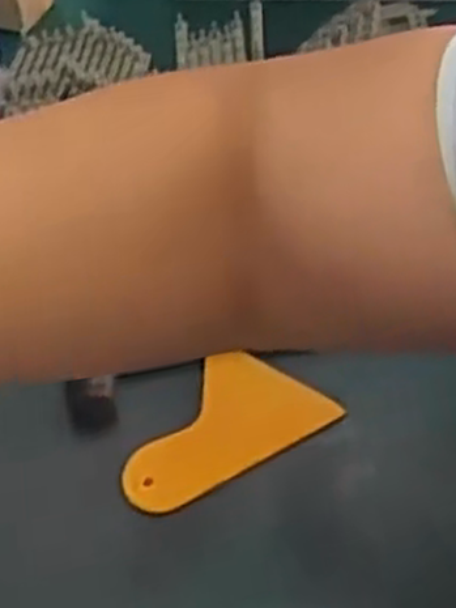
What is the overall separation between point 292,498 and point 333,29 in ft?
1.072

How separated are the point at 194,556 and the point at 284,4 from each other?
17.46 inches

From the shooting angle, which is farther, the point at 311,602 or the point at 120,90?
the point at 311,602

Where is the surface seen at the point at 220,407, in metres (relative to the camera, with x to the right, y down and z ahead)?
(-0.004, 0.051, 0.528)

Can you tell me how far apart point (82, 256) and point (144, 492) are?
0.210 metres

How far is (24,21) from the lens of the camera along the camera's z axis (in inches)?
30.60

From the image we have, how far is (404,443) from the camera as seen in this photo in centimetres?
51.6

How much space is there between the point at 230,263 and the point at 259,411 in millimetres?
203

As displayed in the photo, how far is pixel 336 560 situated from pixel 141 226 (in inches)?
8.86

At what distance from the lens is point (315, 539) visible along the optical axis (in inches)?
19.58

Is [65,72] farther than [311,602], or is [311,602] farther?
[65,72]

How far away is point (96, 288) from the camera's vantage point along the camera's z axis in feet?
1.098

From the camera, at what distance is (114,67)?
0.654 m

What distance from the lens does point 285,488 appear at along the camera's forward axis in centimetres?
51.2

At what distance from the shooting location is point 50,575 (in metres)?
0.493

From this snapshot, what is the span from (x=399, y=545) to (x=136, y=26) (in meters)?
0.509

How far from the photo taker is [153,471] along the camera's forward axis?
0.516 m

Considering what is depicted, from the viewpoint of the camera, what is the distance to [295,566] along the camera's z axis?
0.490 meters

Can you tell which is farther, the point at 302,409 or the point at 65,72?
the point at 65,72

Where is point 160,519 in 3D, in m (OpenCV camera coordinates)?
(-0.032, 0.100, 0.506)

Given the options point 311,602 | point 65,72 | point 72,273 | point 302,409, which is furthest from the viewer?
point 65,72

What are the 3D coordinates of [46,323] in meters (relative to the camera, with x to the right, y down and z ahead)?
(-0.059, 0.006, 0.338)

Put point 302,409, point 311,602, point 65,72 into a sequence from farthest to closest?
1. point 65,72
2. point 302,409
3. point 311,602
